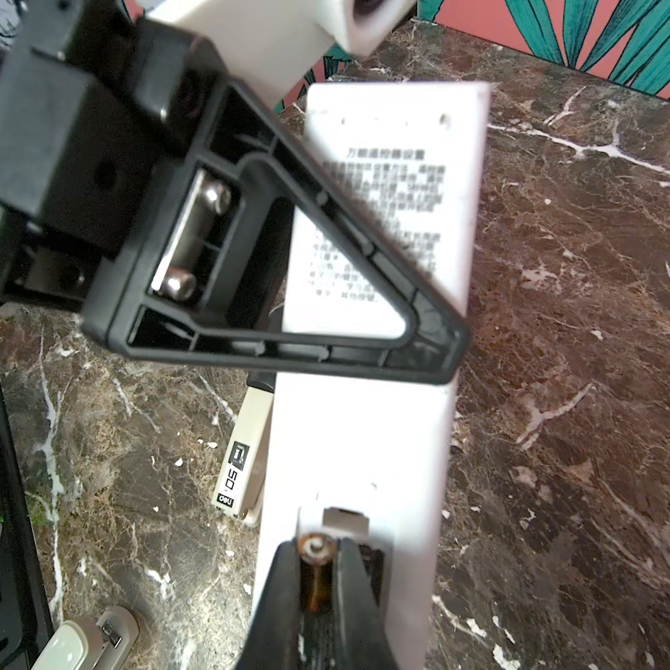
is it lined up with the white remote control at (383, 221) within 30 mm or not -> Nope.
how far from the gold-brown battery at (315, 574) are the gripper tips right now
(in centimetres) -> 1.5 cm.
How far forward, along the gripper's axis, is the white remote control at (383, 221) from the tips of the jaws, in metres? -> 0.039 m.
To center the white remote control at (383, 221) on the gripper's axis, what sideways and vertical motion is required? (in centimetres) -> Right: 2.0 cm, up: 7.1 cm.
